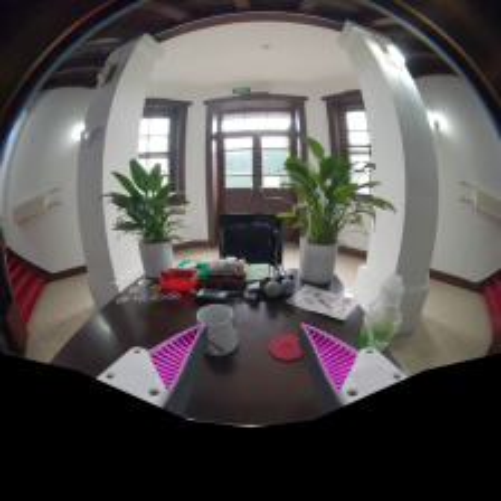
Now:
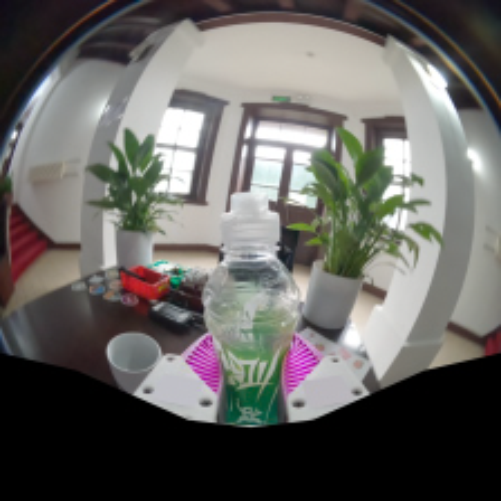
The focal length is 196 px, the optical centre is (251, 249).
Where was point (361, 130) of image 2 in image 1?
[322, 108]
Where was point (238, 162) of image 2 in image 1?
[210, 157]
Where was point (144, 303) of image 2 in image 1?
[186, 294]
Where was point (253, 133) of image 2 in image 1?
[219, 127]
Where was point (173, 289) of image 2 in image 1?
[204, 279]
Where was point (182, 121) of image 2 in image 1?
[149, 129]
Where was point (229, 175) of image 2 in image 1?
[203, 171]
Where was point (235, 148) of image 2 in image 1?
[205, 145]
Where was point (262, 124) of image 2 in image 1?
[226, 117]
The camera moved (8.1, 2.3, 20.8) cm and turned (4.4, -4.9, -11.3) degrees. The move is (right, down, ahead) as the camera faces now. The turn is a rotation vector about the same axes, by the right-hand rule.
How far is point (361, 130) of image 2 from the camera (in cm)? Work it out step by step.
In image 1: (322, 108)
Lens distortion: too large to triangulate
Depth ≈ 251.8 cm
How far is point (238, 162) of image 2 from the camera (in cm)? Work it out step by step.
In image 1: (210, 157)
Lens distortion: too large to triangulate
Depth ≈ 316.7 cm
